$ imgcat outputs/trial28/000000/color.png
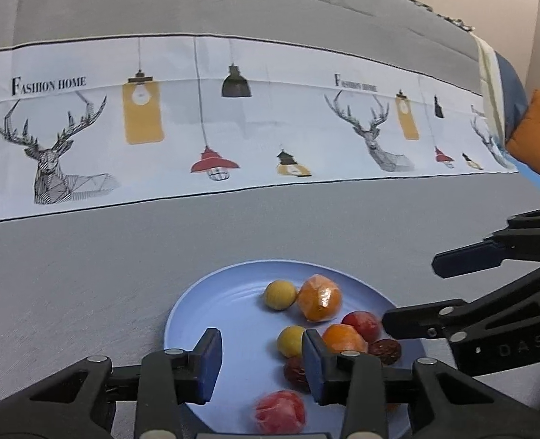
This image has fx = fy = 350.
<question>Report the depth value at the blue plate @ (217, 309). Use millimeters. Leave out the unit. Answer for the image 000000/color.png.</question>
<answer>279</answer>
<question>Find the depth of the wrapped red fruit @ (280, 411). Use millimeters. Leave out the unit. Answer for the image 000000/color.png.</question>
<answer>183</answer>
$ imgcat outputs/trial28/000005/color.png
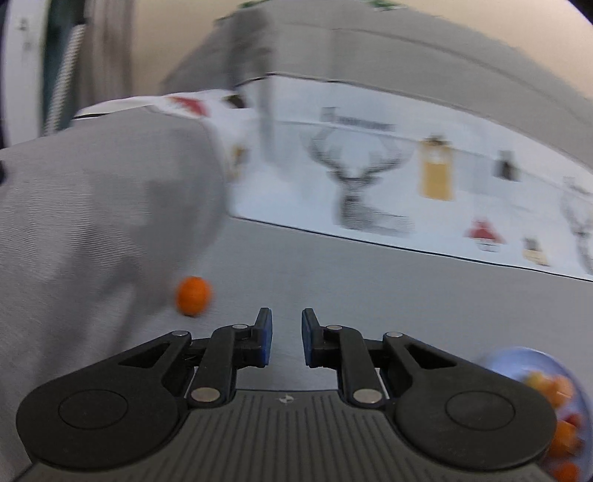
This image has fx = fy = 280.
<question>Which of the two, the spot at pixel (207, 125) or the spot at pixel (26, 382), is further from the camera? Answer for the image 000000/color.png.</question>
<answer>spot at pixel (207, 125)</answer>
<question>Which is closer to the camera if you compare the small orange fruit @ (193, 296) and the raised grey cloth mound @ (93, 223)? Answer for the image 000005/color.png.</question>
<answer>raised grey cloth mound</answer>
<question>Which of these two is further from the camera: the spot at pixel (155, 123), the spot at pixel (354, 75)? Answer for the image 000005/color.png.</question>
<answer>spot at pixel (354, 75)</answer>
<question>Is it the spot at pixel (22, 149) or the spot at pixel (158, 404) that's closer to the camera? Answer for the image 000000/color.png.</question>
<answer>spot at pixel (158, 404)</answer>
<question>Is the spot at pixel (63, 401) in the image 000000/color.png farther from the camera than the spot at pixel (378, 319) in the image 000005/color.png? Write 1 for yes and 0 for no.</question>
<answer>0</answer>
